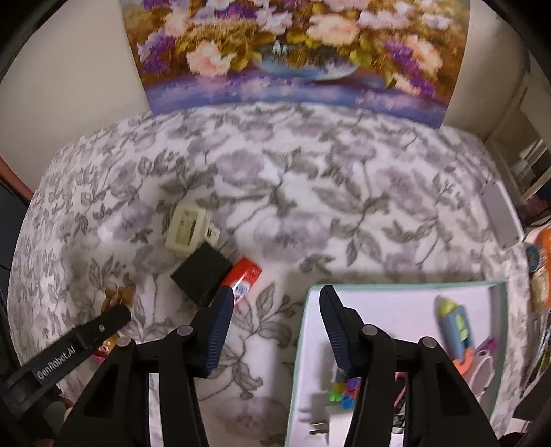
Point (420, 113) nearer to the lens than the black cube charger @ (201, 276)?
no
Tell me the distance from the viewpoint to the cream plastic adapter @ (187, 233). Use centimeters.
19.9 centimeters
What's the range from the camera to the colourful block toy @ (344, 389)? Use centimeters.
13.2 centimeters
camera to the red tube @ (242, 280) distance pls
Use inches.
7.2 inches
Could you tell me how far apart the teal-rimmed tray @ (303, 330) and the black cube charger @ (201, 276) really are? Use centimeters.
10.2 centimeters
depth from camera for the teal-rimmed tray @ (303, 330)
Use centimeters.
16.9 centimeters
